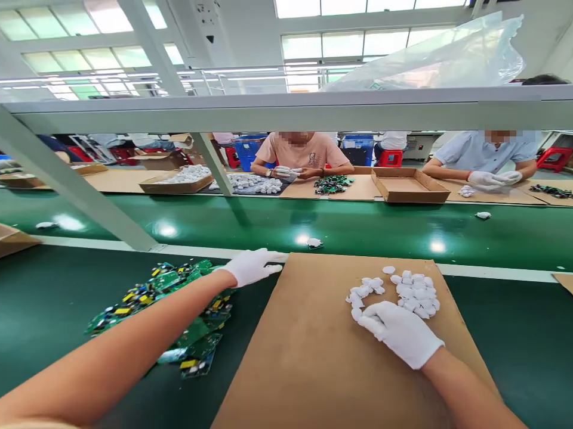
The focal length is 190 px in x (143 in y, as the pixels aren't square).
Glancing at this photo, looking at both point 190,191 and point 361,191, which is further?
point 190,191

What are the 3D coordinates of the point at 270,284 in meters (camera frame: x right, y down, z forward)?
(-0.034, 0.218, 0.451)

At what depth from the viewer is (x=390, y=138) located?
2516mm

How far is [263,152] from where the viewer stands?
1228mm

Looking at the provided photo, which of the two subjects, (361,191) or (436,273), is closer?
(436,273)

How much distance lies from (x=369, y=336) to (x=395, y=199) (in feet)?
1.998

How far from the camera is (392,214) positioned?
30.48 inches

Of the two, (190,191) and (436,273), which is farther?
(190,191)

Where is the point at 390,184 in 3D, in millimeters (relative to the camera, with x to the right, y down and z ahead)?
(585, -228, 952)

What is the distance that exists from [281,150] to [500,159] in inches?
49.64

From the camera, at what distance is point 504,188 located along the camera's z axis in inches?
26.45

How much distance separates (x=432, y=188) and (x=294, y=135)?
80.2 centimetres

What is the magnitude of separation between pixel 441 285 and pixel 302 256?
1.094 ft

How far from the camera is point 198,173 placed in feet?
4.190

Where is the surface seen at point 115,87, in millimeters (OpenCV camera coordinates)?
(-3235, -3304, 4619)

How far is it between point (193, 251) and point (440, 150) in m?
1.279

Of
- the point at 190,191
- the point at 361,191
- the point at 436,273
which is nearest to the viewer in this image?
the point at 436,273

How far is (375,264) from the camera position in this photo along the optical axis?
0.410 metres

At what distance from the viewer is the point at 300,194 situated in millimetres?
884

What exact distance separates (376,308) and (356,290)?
2.95 inches

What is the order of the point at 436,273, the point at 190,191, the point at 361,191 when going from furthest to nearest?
the point at 190,191 > the point at 361,191 > the point at 436,273

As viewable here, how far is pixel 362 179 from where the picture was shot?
37.78 inches

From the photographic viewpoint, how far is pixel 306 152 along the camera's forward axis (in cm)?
114.7
